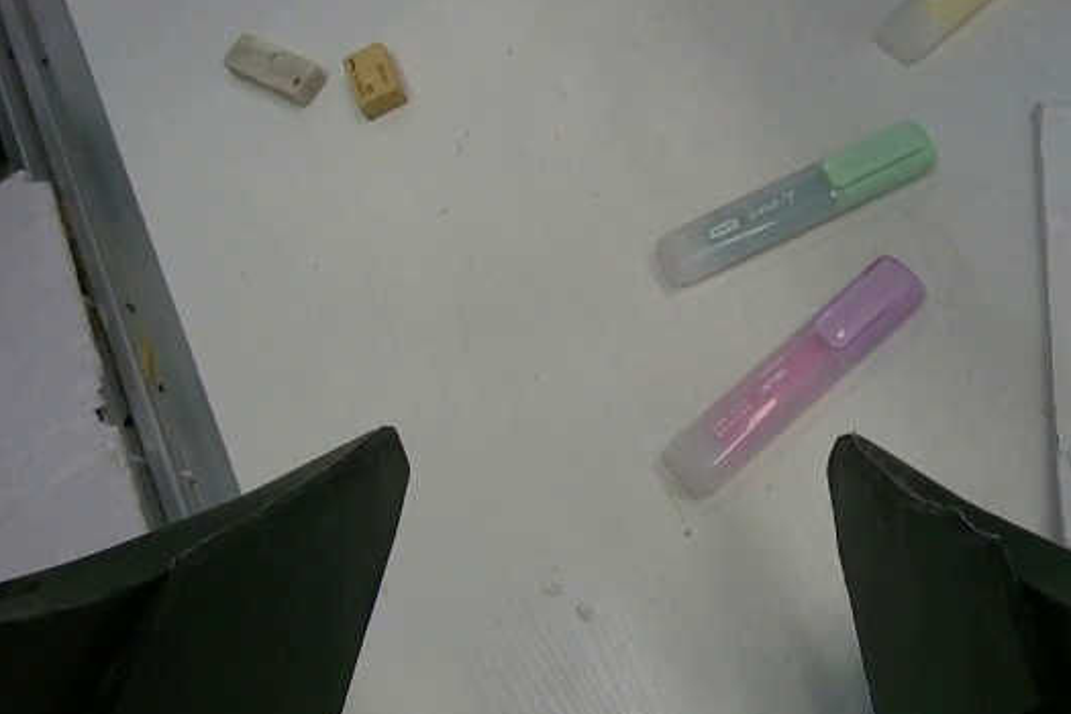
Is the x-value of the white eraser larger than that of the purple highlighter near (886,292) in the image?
no
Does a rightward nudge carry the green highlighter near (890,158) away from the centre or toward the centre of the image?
away from the centre
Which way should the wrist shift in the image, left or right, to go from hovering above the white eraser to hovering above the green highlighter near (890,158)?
right
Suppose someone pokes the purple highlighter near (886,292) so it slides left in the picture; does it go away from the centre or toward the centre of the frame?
toward the centre
